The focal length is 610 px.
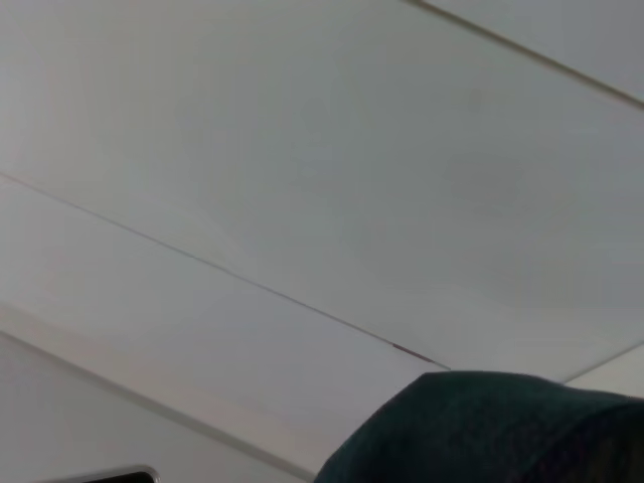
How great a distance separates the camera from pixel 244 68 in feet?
1.120

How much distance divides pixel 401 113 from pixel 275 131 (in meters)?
0.086

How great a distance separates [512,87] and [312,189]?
15.8 centimetres

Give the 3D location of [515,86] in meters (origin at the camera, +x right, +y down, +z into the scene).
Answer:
(0.089, -0.075, 0.292)

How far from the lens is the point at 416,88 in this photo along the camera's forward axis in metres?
0.312

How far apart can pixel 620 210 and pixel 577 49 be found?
0.109 metres

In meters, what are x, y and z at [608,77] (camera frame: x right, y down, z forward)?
(0.124, -0.074, 0.274)

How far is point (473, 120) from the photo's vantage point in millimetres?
317

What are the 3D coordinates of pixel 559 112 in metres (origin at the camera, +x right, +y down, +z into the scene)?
(0.111, -0.064, 0.296)

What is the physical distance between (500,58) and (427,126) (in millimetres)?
58

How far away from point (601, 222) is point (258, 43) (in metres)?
0.215

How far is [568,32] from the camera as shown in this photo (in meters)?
0.263

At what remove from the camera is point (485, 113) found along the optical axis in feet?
1.019

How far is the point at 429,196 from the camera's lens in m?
0.376

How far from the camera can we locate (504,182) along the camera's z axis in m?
0.346

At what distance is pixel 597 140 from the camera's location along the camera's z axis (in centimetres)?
30.2

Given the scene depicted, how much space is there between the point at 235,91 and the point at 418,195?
0.127 metres

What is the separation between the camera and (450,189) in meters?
0.365
